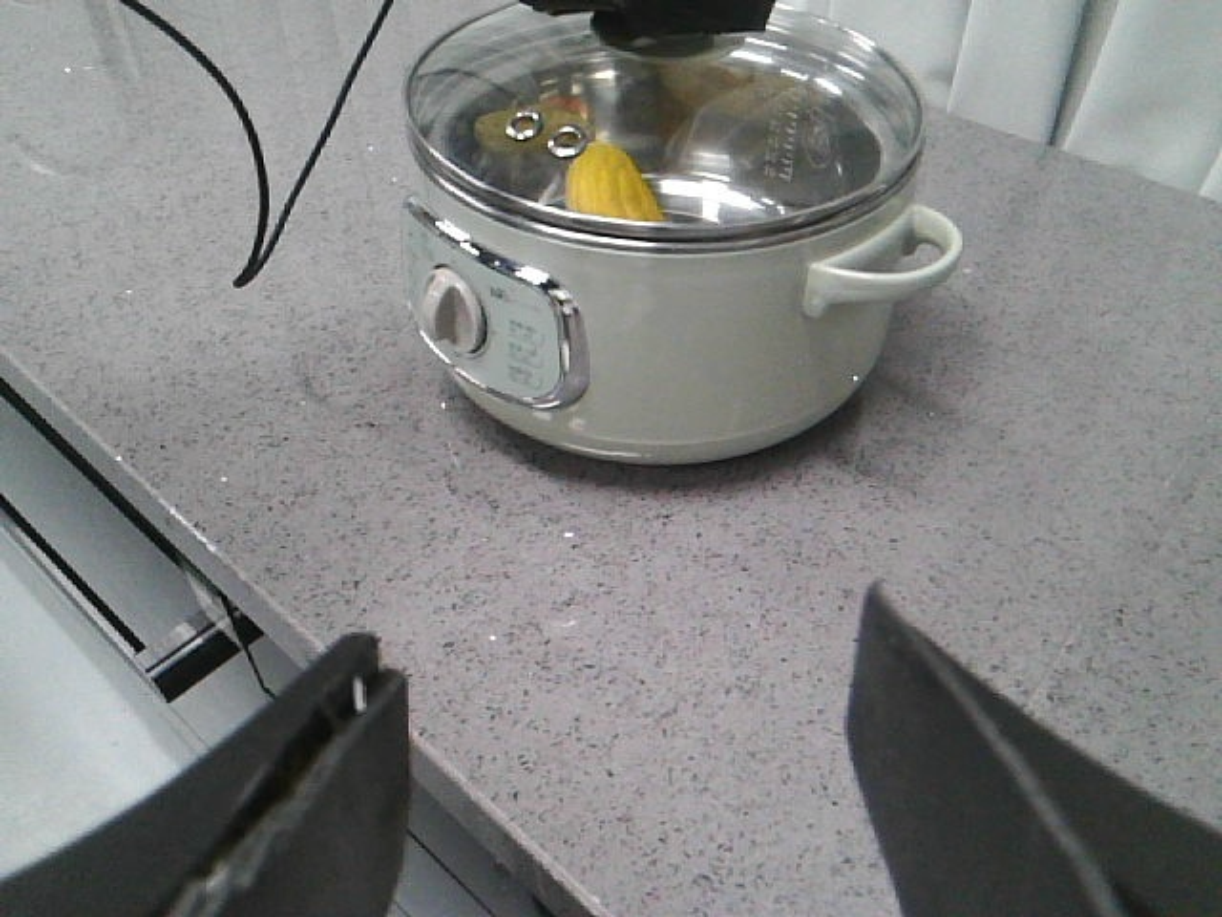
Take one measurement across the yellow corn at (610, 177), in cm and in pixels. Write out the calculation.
Real span ≈ 4.4 cm
Edges: (567, 170), (650, 185)
Span in the image = √((650 − 567)² + (185 − 170)²) = 84 px
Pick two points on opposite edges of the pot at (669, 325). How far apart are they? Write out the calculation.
Real span ≈ 24.0 cm
Edges: (403, 232), (959, 232)
Span in the image = 959 − 403 = 556 px
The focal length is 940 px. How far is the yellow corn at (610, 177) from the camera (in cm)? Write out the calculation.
Depth = focal length × real span ÷ span in the image = 940 × 4.4 ÷ 84 = 49.2 cm
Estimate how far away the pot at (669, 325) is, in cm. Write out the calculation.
Depth = focal length × real span ÷ span in the image = 940 × 24.0 ÷ 556 = 40.6 cm
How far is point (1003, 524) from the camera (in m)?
0.438
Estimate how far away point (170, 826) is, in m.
0.074
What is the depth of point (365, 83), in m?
0.784
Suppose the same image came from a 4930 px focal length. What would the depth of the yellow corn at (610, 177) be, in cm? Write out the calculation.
Depth = focal length × real span ÷ span in the image = 4930 × 4.4 ÷ 84 = 258.2 cm
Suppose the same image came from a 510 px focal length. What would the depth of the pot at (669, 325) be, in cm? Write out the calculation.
Depth = focal length × real span ÷ span in the image = 510 × 24.0 ÷ 556 = 22.0 cm
